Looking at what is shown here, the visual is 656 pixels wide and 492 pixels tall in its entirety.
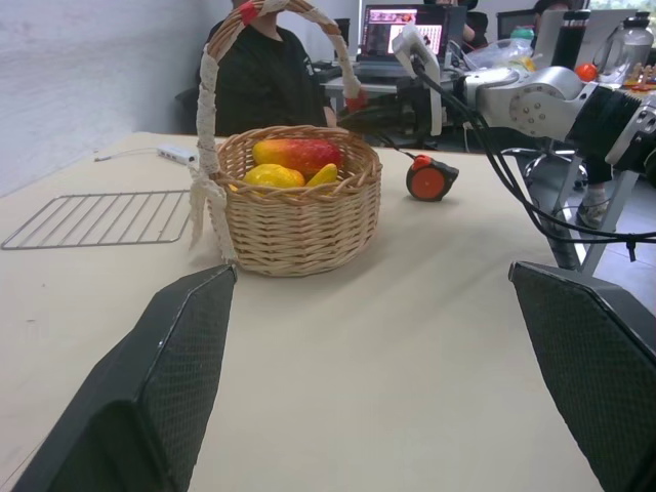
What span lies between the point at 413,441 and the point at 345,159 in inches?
13.20

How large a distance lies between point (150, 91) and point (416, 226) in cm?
69.3

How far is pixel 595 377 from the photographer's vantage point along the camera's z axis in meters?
0.07

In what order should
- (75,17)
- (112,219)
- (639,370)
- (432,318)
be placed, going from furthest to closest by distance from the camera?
1. (75,17)
2. (112,219)
3. (432,318)
4. (639,370)

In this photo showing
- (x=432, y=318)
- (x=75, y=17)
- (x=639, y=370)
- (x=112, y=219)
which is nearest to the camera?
(x=639, y=370)

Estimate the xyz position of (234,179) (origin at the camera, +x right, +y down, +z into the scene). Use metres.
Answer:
(-0.087, -0.064, 0.379)

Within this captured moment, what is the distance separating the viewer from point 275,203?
0.37 metres

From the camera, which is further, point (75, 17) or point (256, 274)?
point (75, 17)

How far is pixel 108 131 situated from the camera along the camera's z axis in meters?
0.81

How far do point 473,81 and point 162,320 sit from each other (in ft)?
1.49

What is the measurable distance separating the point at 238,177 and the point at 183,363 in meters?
0.46

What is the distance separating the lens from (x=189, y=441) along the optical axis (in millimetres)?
70

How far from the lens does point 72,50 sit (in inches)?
28.45

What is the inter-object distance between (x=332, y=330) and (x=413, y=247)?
6.70 inches

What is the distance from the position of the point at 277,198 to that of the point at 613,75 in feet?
5.40

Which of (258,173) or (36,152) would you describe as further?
(36,152)

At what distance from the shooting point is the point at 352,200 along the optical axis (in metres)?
0.40

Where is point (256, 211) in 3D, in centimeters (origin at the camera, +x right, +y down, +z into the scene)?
(-6.6, -3.4, 38.0)

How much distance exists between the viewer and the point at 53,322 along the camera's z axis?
0.38 m

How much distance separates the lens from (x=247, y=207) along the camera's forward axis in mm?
379

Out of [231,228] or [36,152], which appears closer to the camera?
[231,228]

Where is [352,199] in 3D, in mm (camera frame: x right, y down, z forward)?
(24, -48, 401)

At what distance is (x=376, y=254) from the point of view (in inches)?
18.44
